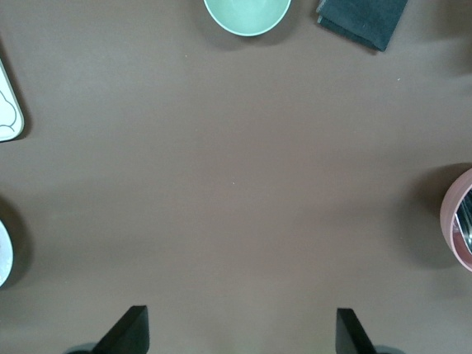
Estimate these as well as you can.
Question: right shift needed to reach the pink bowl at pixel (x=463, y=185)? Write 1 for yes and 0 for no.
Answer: 1

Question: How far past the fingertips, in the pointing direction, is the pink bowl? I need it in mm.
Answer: 316mm

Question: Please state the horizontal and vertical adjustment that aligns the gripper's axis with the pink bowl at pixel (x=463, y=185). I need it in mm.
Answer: right 310mm / up 44mm

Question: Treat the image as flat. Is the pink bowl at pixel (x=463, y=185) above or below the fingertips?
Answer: above

